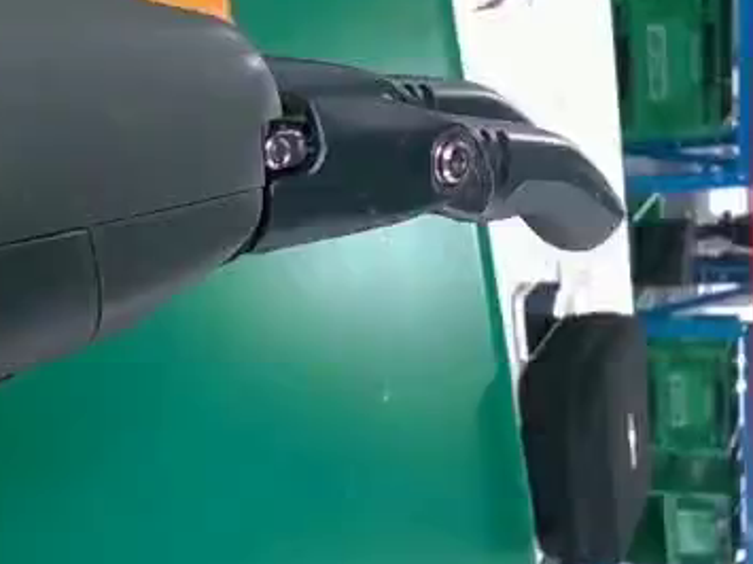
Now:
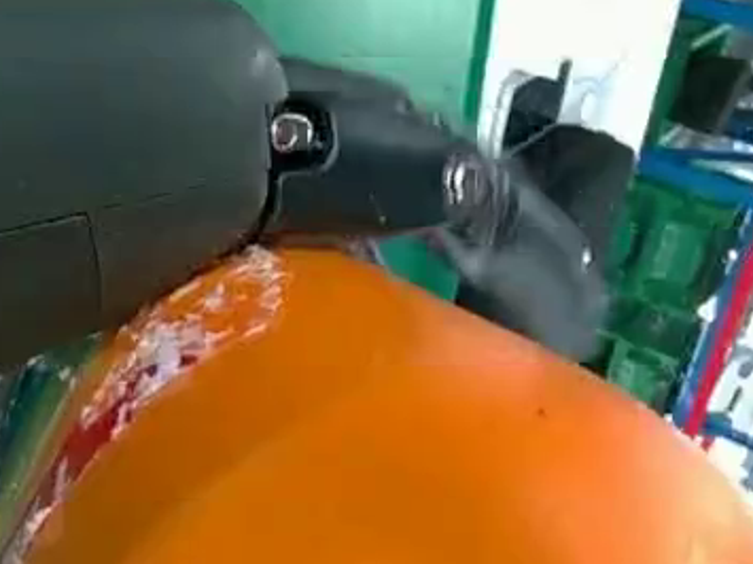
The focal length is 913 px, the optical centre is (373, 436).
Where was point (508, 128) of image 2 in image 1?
[527, 331]
